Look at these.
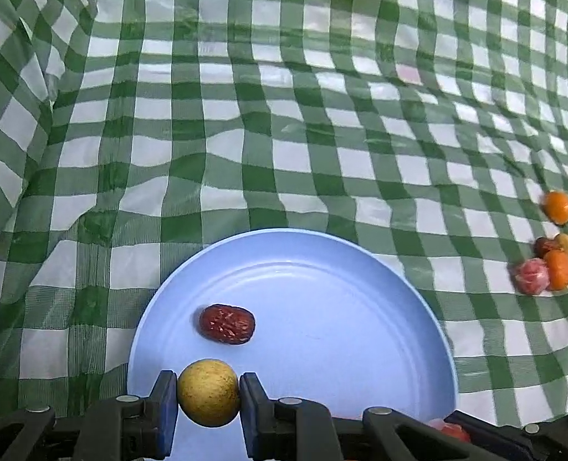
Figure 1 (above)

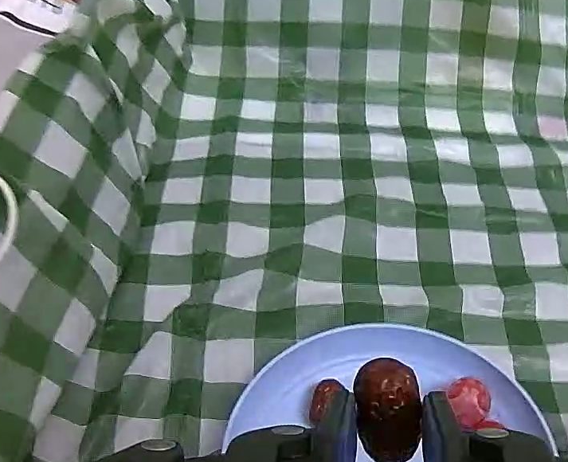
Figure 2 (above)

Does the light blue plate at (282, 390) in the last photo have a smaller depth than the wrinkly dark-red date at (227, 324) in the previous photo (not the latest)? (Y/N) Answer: N.
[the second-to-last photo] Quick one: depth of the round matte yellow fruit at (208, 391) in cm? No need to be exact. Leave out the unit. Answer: 12
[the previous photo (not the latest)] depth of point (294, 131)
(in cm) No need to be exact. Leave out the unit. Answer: 37
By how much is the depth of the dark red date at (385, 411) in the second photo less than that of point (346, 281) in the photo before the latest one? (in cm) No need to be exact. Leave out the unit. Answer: 14
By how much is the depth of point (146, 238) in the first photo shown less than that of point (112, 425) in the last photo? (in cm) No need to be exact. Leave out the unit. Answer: 8
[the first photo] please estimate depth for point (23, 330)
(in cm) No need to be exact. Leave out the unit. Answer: 20
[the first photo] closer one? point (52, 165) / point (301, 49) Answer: point (52, 165)
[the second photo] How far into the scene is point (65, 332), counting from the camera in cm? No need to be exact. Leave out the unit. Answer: 32
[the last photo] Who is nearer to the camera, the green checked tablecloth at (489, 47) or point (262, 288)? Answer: point (262, 288)
